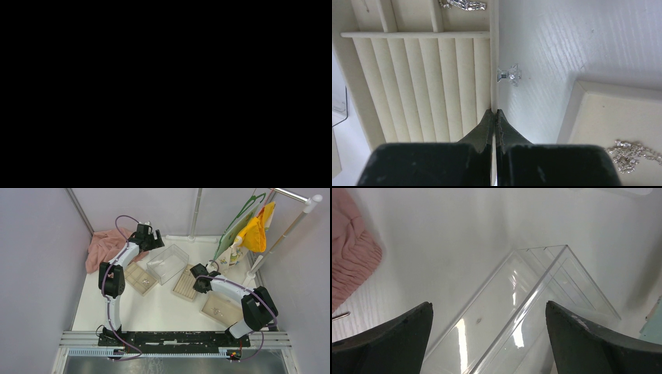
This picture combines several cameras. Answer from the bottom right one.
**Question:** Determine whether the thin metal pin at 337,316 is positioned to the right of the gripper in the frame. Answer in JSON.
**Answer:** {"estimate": false}

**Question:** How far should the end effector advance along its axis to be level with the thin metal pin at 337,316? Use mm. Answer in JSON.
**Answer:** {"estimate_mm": 22}

